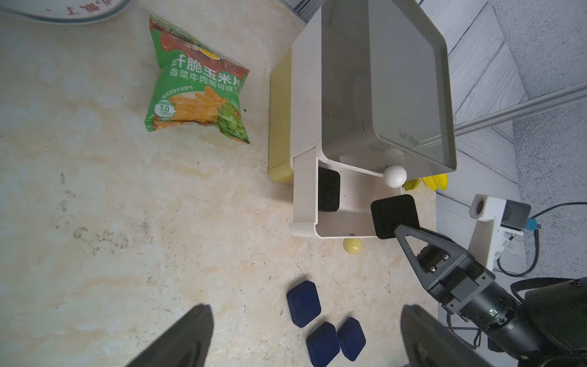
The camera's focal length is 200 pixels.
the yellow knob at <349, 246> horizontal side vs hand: right
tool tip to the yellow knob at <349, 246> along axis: 18.0 cm
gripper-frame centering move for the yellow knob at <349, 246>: right: 7.5 cm and down: 11.7 cm
